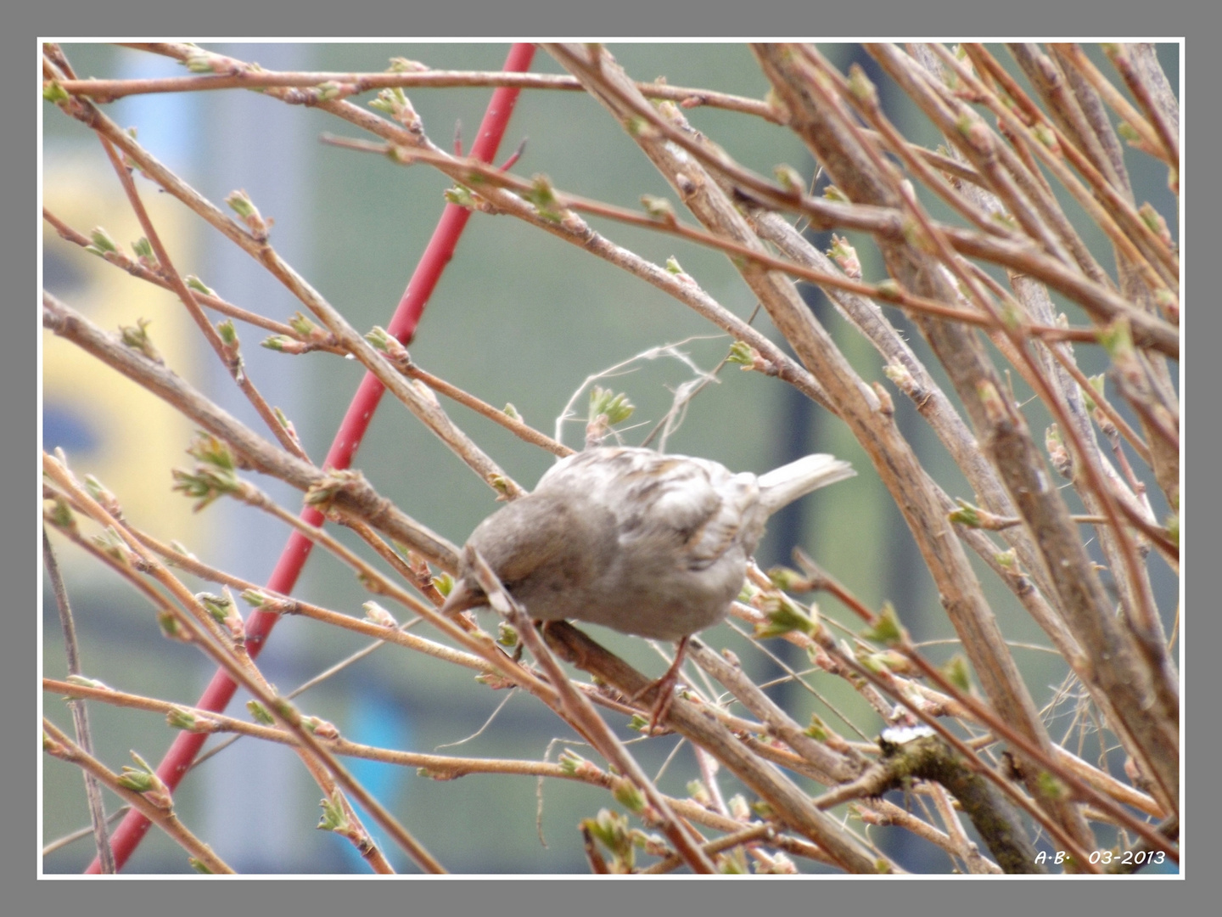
Depth of the house sparrow at (636, 539) from the viewer? Answer in a sentence.

In camera coordinates, the house sparrow at (636, 539) has a depth of 21.2 inches.

Depth of the surface at (716, 573) from the viewer? Answer in a sentence.

In camera coordinates, the surface at (716, 573) has a depth of 20.9 inches.

Depth of the surface at (532, 520) from the viewer? Answer in a sentence.

In camera coordinates, the surface at (532, 520) has a depth of 19.8 inches.

Depth of the surface at (715, 210) from the viewer? Answer in a sentence.

In camera coordinates, the surface at (715, 210) has a depth of 19.5 inches.

Depth of the surface at (1012, 700) from the viewer? Answer in a sentence.

In camera coordinates, the surface at (1012, 700) has a depth of 18.0 inches.

What is the Euclidean distance between the house sparrow at (636, 539) and the surface at (715, 210)? Answer in a sentence.

A straight line from the house sparrow at (636, 539) to the surface at (715, 210) would be 4.5 inches long.

What distance is there between the surface at (532, 520) and the surface at (716, 573)? Answer in a sentence.

The distance of the surface at (532, 520) from the surface at (716, 573) is about 2.7 inches.

